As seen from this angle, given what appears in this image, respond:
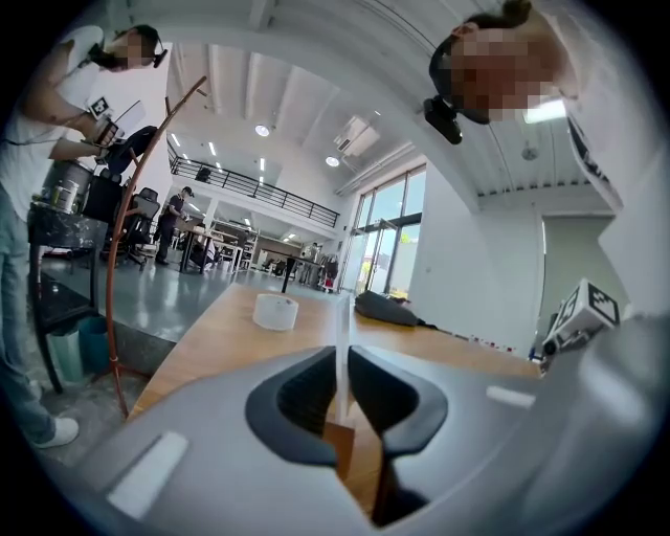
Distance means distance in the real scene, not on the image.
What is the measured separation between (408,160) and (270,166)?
4.589 metres

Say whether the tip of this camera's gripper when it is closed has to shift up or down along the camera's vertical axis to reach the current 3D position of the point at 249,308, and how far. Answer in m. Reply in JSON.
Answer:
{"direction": "down", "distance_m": 0.069}

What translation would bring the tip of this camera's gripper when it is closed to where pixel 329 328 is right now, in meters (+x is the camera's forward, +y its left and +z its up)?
(0.339, 0.033, -0.125)

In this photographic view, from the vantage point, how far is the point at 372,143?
4.065 metres

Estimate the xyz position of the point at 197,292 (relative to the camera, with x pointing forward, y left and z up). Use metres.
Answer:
(1.658, 1.834, -0.321)

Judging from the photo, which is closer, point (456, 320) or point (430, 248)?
point (456, 320)

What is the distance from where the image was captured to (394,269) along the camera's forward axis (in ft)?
13.788

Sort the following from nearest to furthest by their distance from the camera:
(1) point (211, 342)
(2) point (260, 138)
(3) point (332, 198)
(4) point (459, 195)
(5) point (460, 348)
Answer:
(1) point (211, 342) < (5) point (460, 348) < (4) point (459, 195) < (2) point (260, 138) < (3) point (332, 198)

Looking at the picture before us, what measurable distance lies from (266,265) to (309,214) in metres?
2.580

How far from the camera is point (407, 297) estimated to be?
3266mm

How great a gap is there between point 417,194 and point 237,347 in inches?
192.49

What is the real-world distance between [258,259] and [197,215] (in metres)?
2.692

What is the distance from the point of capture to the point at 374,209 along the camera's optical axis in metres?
5.344

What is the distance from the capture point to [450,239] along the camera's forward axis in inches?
103.96

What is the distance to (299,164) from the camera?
522.7cm

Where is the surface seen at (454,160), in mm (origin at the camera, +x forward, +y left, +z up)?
(1602, -1587, 1459)

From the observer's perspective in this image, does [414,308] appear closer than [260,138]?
Yes

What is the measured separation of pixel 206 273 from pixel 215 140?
15.278 ft

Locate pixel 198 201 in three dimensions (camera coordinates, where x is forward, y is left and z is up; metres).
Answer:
(4.023, 4.630, 2.221)

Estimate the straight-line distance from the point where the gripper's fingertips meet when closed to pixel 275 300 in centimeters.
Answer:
30.6

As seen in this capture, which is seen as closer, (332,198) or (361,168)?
(361,168)

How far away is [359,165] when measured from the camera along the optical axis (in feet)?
17.105

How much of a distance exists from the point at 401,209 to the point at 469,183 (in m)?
2.407

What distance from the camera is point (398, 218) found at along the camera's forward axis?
14.221 ft

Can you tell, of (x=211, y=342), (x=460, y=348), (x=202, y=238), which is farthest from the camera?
(x=202, y=238)

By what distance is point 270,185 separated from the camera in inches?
199.27

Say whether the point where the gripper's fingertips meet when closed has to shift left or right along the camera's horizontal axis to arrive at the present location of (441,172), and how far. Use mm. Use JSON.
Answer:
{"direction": "right", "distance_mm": 1413}
